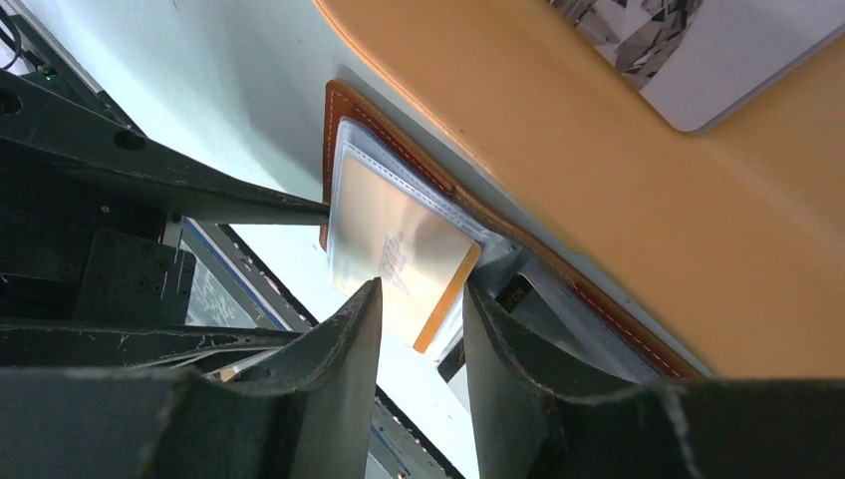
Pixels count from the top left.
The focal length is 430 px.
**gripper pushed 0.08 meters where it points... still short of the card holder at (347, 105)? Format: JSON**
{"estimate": false}

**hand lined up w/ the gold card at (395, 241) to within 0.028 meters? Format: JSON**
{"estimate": true}

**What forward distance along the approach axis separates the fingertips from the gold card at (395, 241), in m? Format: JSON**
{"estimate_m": 0.014}

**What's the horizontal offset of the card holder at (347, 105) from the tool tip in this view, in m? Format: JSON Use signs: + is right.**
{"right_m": -0.024}

